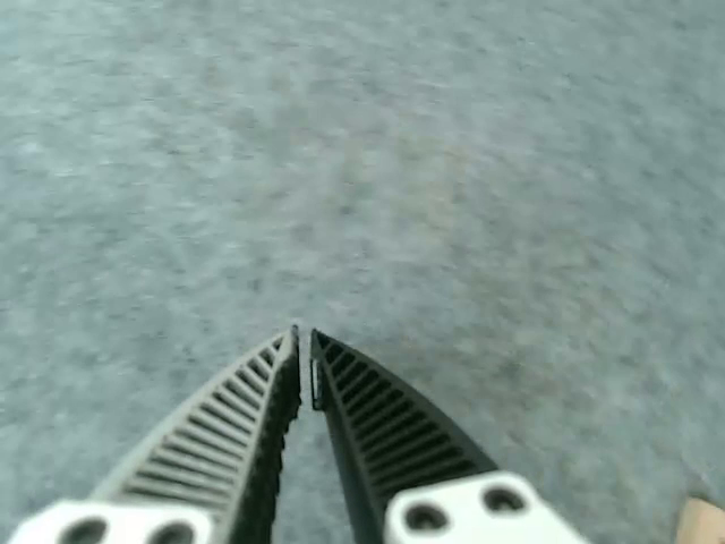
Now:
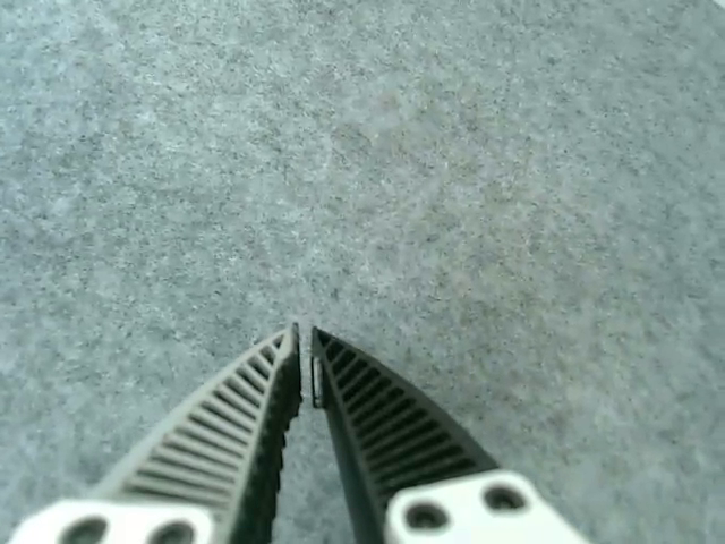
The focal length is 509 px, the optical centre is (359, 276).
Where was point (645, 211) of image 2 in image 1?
[567, 145]
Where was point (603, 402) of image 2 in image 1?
[552, 346]
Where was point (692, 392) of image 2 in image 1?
[646, 318]
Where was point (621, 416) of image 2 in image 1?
[573, 356]
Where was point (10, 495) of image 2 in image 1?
out of view
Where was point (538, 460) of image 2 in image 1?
[494, 417]
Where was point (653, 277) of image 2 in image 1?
[586, 210]
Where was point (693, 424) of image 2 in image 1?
[652, 350]
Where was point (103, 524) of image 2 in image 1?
on the gripper
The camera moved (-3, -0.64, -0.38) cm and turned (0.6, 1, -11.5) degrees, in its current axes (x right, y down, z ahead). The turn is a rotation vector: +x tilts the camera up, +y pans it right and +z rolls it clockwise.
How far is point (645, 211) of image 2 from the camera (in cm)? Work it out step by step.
Match in image 1: (567, 145)
Lens distortion: small
Corrected for the turn = (567, 145) rotated by (-0.6, -1, 11.5) degrees = (577, 194)
Disparity in x = 577 − 645 = -68 px
Pixels from centre = 577 − 359 = 218 px
Depth = (focal length × move right − pixels from centre × move ahead) / disparity = (509 × (-3) − 218 × (-0.38)) / (-68) = (-1527 − (-82.84)) / (-68) = -1444.16 / (-68) = 21.2 cm
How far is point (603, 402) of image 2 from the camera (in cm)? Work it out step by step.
Match in image 1: (552, 346)
Lens distortion: small
Corrected for the turn = (552, 346) rotated by (-0.6, -1, 11.5) degrees = (524, 387)
Disparity in x = 524 − 603 = -79 px
Pixels from centre = 524 − 359 = 165 px
Depth = (focal length × move right − pixels from centre × move ahead) / disparity = (509 × (-3) − 165 × (-0.38)) / (-79) = (-1527 − (-62.7)) / (-79) = -1464.3 / (-79) = 18.5 cm
